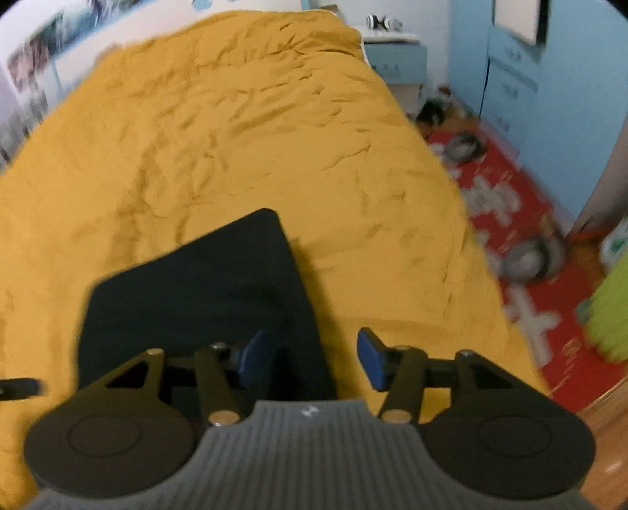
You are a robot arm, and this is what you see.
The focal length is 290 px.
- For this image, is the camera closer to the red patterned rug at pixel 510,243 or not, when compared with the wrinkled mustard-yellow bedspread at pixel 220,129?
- no
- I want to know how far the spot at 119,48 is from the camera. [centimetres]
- approximately 102.7 centimetres
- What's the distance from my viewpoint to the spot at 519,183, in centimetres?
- approximately 101.7 centimetres
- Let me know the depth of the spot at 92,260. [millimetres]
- approximately 307 millimetres
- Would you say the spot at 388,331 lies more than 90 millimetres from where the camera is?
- yes
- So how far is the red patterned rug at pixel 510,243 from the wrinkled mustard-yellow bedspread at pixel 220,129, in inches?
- approximately 38.2 inches
